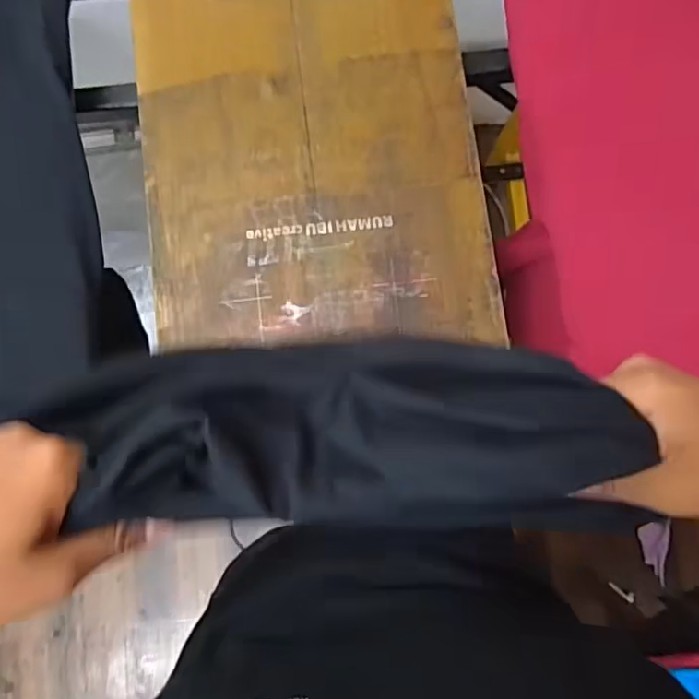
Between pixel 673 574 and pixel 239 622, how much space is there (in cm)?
152.9

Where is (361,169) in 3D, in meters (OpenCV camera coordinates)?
(0.014, -0.217, 0.684)

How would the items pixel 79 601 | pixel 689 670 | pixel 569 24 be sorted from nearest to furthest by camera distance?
pixel 569 24, pixel 689 670, pixel 79 601

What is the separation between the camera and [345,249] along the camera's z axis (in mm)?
676

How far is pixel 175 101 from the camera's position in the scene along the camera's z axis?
700 mm

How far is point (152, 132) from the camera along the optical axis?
0.695m

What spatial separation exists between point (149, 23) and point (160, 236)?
0.278m

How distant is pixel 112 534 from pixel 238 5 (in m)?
0.684

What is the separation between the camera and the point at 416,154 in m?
0.691

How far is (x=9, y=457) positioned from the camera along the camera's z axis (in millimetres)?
276

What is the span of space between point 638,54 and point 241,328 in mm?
544

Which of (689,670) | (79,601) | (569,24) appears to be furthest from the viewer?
(79,601)

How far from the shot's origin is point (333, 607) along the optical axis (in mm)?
432

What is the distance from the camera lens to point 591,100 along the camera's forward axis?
0.659m

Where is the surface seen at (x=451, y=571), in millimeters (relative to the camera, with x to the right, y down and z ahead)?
(78, 171, 438)

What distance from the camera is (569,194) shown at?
68.9 centimetres

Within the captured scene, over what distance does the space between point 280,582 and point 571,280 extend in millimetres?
498

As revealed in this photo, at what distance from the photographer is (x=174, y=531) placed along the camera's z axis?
1.421m

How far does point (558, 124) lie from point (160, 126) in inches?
18.84

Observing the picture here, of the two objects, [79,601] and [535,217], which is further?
[79,601]

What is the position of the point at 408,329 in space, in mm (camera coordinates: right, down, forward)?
(69, -23, 660)

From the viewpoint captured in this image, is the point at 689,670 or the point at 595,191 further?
the point at 689,670

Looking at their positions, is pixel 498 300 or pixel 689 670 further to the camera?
pixel 689 670
